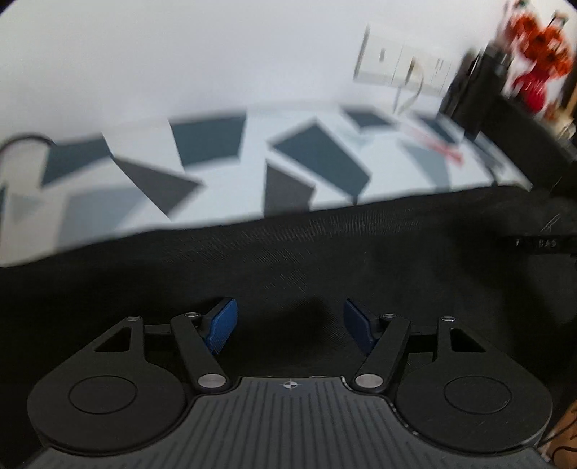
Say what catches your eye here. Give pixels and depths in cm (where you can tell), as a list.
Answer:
- box (472, 93): 41.6 cm
- vase (534, 83)

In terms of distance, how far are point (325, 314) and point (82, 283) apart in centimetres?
16.9

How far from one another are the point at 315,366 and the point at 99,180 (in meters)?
0.263

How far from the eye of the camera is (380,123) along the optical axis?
0.398 meters

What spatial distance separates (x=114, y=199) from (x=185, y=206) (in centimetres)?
7.5

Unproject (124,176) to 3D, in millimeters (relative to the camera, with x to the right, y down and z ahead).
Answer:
(-165, -65, 232)

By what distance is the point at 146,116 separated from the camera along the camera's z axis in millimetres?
286

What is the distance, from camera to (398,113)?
1.446 feet

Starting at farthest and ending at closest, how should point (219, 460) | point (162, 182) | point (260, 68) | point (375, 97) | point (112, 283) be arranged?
point (375, 97), point (260, 68), point (162, 182), point (112, 283), point (219, 460)

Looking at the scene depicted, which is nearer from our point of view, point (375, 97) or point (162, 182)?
point (162, 182)

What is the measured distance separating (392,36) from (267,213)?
1.172 ft

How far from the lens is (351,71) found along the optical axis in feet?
1.145

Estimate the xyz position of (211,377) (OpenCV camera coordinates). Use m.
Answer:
(-0.020, 0.035, 0.061)

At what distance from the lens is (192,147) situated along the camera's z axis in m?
0.272

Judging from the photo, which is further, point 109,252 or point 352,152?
point 352,152

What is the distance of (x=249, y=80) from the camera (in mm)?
312

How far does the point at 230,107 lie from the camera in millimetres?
333

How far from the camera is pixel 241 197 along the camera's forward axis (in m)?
0.240
